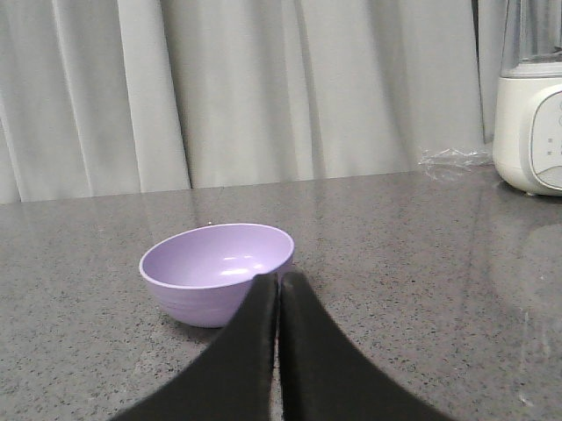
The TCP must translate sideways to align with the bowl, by 76 mm left.
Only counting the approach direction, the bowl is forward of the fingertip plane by 266 mm.
